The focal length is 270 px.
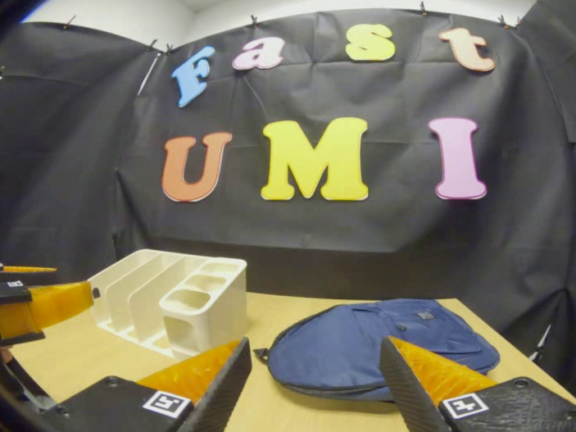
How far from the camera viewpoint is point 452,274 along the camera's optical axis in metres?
0.725

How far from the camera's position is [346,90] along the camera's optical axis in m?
0.813

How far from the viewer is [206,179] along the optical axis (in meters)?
0.928

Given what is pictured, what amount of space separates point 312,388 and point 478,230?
72.7 cm

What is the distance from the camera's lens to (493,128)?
623 mm

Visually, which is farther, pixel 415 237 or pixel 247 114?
pixel 247 114

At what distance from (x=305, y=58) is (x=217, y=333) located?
106.0cm

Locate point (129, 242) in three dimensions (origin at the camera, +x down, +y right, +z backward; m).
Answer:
(0.122, -0.720, -1.017)

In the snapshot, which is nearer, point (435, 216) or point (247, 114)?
point (435, 216)

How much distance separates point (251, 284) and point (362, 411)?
646 mm

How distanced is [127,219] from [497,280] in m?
1.489

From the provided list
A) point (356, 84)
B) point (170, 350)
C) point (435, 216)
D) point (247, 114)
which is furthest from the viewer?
point (247, 114)

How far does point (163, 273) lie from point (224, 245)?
35.1cm

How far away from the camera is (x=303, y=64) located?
33.71 inches

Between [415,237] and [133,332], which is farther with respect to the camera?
[415,237]

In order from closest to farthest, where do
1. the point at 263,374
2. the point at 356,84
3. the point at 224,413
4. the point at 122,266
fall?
the point at 224,413 < the point at 263,374 < the point at 122,266 < the point at 356,84

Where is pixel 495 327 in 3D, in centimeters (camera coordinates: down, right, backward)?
(45.0, 72.6, -62.5)

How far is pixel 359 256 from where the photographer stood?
785 mm

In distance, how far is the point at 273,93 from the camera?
0.877 meters

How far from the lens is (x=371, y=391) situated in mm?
275

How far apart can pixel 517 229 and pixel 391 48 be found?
89.9 cm

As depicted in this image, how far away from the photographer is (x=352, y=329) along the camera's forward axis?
42.1 cm

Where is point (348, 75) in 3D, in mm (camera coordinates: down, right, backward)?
(-588, 204, -813)
